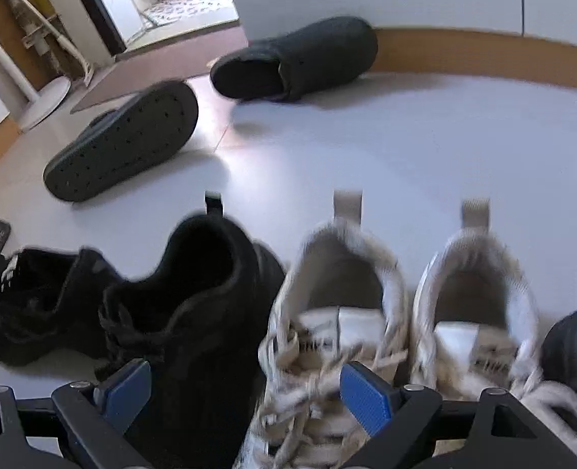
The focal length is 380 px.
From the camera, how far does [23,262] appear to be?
0.332 meters

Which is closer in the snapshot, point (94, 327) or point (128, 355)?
point (128, 355)

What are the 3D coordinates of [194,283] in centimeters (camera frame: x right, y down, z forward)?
(-8.1, 4.2, 31.6)

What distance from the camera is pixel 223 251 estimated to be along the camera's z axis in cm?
30.3

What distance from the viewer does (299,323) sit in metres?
0.233

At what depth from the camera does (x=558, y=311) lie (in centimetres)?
27.9

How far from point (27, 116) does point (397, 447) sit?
4.708 feet

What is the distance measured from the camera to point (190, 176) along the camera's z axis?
0.536 m

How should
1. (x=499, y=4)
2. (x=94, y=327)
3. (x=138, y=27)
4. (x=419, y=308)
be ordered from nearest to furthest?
(x=419, y=308) → (x=94, y=327) → (x=499, y=4) → (x=138, y=27)

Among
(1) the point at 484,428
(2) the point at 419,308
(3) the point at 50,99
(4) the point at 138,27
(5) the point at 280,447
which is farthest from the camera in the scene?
(4) the point at 138,27

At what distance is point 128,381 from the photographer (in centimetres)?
9.9

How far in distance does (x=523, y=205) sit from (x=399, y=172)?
0.156 meters

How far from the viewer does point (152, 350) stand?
0.228 meters

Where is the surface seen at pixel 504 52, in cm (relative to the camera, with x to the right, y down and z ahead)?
(37.2, -31.7, 51.0)

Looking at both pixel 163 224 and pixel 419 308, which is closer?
pixel 419 308

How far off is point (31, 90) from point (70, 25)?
0.964 feet

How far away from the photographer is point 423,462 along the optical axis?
0.056 m

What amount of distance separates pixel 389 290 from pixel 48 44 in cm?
148.8

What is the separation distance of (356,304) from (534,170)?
315mm

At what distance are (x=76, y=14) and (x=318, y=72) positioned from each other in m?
1.111

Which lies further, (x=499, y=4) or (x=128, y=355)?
(x=499, y=4)

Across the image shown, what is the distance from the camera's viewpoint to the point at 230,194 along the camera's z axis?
19.09 inches

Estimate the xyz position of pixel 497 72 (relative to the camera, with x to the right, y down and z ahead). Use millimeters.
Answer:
(369, -292, 544)
